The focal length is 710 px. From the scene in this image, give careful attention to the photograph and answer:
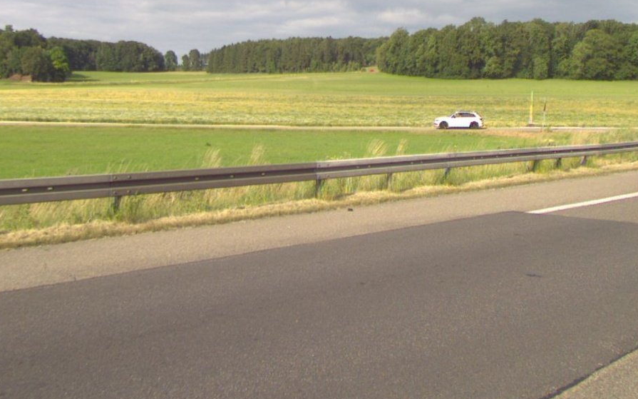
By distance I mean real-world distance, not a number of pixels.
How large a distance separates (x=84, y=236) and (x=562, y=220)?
6.73 metres

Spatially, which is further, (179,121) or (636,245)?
(179,121)

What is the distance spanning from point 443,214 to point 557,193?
158 inches

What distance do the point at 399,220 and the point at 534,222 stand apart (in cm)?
193

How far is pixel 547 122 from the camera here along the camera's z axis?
211ft

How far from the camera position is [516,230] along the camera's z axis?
9672 mm

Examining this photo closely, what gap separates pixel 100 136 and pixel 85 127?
10.4 meters

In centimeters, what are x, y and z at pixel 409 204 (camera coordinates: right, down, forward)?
(153, 7, 1233)

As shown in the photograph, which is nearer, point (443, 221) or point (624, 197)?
point (443, 221)

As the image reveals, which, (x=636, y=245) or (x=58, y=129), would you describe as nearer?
(x=636, y=245)

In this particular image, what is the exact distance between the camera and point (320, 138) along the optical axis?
58001 mm

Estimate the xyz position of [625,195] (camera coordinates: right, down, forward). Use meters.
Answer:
(5.86, -0.11, 14.12)

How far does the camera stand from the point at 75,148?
4538 centimetres

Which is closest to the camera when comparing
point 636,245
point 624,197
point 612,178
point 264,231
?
point 636,245

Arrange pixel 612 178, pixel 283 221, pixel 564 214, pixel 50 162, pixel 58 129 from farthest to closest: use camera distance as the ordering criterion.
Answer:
pixel 58 129
pixel 50 162
pixel 612 178
pixel 564 214
pixel 283 221

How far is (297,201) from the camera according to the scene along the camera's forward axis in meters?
11.7

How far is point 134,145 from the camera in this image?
49718mm

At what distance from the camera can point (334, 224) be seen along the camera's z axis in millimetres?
10090

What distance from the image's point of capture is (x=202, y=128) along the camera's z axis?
67800 mm

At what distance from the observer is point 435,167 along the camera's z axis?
608 inches

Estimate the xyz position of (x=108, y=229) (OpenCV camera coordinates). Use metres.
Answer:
(-2.73, 0.37, 9.10)

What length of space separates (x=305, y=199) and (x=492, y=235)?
3.69 metres

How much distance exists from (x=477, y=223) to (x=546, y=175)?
7766 mm
